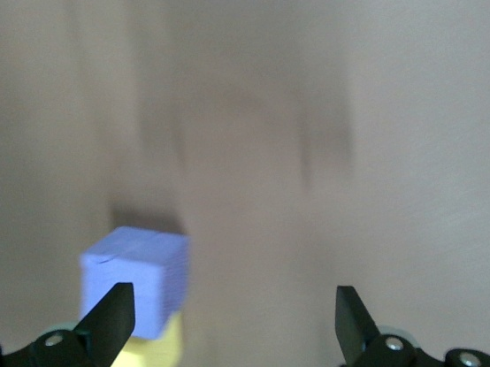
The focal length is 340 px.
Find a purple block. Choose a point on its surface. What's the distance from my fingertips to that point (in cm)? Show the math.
Where the fingertips would meet: pixel (236, 303), depth ≈ 16.4 cm
Purple block: pixel (149, 258), depth ≈ 24.5 cm
Forward = object depth − fingertip depth = 24.5 − 16.4 = 8.1 cm
Right of the fingertips ≈ -6.7 cm
Down from the fingertips ≈ -0.1 cm
Total distance = √(forward² + right² + down²) = √(8.1² + (-6.7)² + (-0.1)²) = 10.5 cm
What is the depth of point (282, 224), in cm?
26.6
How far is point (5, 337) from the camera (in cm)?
38.0
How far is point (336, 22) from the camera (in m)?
0.228
